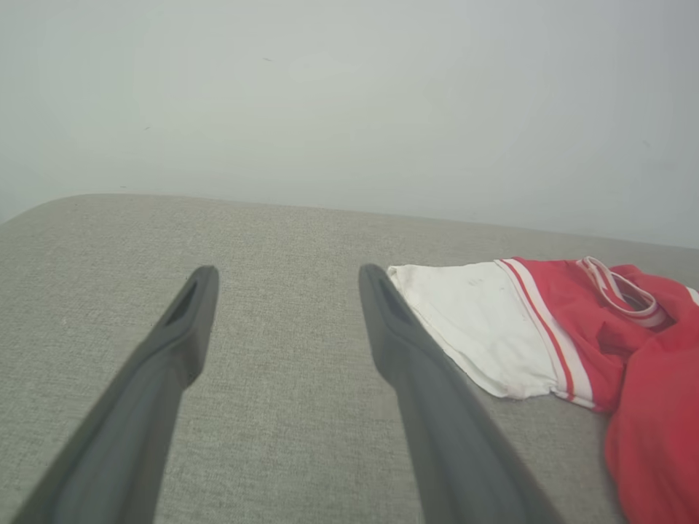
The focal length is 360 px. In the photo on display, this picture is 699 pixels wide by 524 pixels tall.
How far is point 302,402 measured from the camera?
0.214 meters

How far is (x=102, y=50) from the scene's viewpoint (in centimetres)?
48.9

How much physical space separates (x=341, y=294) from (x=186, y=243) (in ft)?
0.554

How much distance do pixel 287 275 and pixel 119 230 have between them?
0.200 m

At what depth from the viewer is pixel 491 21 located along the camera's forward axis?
50.0 cm

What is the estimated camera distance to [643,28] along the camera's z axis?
512mm

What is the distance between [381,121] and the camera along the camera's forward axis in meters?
0.568

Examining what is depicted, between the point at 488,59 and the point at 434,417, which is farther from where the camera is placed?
the point at 488,59

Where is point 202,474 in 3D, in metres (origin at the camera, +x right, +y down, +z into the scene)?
(-0.075, 0.110, 0.175)

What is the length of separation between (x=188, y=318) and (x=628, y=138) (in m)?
0.731

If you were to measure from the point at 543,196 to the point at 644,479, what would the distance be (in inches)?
21.36

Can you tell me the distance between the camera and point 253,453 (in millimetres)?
187

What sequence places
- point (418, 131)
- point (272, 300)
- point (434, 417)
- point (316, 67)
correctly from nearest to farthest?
point (434, 417)
point (272, 300)
point (316, 67)
point (418, 131)

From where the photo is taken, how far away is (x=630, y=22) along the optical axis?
50.7cm

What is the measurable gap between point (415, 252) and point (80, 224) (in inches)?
14.49

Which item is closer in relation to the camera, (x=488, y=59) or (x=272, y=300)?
(x=272, y=300)

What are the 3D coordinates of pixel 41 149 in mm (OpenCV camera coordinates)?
(-565, -207, 569)

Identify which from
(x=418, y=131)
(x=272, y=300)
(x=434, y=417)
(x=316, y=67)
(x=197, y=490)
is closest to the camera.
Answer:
(x=434, y=417)

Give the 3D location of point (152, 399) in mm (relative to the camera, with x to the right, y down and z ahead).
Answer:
(-36, 26, 62)

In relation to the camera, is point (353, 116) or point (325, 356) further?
point (353, 116)

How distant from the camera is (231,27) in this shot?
48.5 cm

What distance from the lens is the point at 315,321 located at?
27.1 centimetres

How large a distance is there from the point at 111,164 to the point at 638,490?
0.758 metres
